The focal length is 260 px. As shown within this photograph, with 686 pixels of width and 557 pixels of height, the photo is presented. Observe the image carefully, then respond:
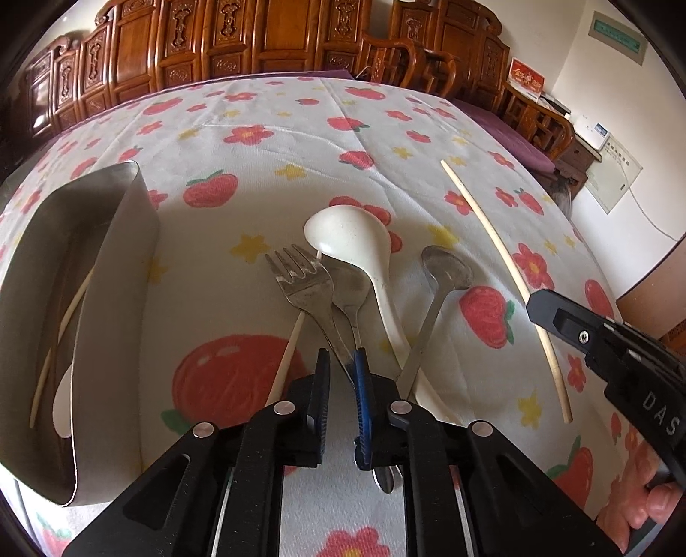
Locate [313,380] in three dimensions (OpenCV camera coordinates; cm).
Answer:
(-1.1, 3.5, 9.9)

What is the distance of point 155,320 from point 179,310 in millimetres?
17

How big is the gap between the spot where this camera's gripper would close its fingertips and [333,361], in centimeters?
0.6

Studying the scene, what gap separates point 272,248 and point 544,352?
218 mm

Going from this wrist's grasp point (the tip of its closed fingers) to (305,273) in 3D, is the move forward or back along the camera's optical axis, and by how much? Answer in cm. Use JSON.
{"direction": "forward", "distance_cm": 2.4}

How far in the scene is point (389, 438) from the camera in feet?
0.232

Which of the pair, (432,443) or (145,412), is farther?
(145,412)

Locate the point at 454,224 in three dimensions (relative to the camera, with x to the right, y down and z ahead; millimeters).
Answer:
(98, -59, 212)

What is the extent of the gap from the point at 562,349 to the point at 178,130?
0.482m

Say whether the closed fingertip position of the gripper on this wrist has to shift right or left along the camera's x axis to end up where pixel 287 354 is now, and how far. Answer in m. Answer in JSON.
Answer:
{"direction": "left", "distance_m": 0.029}

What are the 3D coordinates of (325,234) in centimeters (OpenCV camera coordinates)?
(-1.0, -3.3, 15.0)

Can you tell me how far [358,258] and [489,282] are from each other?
11.2cm

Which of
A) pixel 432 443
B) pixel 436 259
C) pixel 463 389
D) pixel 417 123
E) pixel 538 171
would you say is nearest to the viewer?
pixel 432 443

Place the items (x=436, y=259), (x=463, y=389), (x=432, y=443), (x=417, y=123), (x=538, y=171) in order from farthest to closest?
(x=538, y=171) > (x=417, y=123) > (x=436, y=259) > (x=463, y=389) > (x=432, y=443)

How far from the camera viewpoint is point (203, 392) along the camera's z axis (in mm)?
114

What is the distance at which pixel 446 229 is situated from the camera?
206mm

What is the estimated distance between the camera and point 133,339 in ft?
0.367

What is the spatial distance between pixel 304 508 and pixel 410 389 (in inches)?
3.27

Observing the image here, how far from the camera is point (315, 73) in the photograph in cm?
78.5

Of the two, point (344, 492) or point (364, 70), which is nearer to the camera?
point (344, 492)

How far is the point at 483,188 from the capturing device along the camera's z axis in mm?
262

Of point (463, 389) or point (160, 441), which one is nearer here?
point (160, 441)

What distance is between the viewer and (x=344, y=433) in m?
0.116

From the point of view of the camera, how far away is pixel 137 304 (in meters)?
0.121

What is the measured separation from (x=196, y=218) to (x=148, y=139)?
8.44 inches

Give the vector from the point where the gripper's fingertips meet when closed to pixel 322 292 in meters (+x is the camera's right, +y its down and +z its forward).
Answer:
(-0.011, -0.034, 0.018)

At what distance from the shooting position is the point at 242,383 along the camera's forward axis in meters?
0.121
